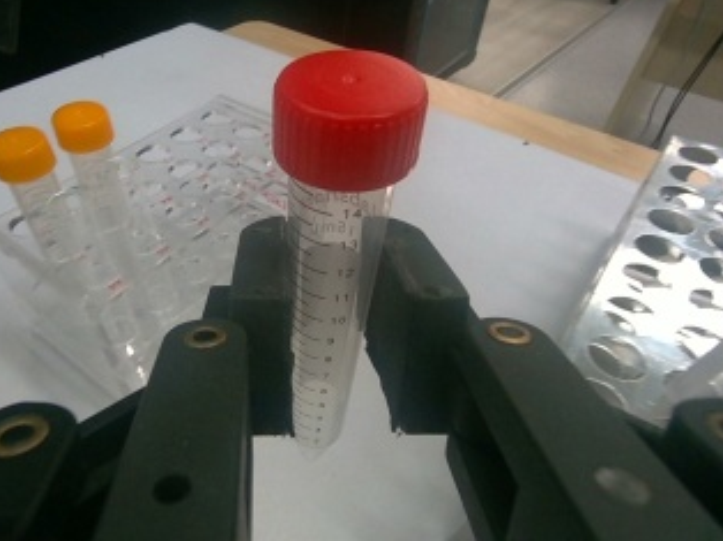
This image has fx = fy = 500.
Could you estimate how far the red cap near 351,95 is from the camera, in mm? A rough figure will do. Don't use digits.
fifty-nine millimetres
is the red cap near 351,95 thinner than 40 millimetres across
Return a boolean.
true
